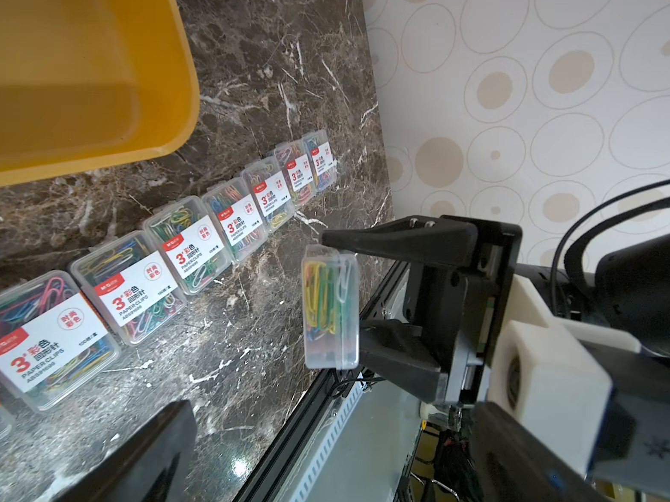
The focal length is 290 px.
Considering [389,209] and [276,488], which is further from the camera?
[389,209]

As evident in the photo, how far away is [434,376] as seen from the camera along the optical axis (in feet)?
0.51

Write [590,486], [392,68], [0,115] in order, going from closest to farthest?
[590,486]
[0,115]
[392,68]

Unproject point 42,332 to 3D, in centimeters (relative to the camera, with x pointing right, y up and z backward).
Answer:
(-17.4, -4.5, -16.8)

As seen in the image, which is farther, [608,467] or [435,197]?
[435,197]

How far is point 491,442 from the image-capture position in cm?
8.4

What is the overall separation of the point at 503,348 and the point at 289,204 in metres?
0.28

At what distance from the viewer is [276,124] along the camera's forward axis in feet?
1.18

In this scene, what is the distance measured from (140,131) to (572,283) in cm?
31.7

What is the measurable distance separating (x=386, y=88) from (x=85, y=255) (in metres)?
0.63

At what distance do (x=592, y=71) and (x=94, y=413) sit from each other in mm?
757

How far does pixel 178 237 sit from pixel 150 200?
0.130 ft

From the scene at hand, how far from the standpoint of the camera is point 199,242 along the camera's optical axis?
0.25 meters

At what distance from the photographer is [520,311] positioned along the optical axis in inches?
5.38

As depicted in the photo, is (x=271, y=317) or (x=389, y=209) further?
(x=389, y=209)

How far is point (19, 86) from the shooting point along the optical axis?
173 millimetres

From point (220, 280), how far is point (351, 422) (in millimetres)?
388

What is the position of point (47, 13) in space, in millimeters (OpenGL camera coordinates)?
(-183, 142, -182)

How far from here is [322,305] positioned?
0.13m

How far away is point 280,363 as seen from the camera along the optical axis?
37.6 cm

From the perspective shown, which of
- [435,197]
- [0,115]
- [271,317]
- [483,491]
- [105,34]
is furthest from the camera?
[435,197]

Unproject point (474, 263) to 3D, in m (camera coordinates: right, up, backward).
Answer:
(0.077, -0.007, -0.161)

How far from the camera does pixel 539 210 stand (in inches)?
23.56
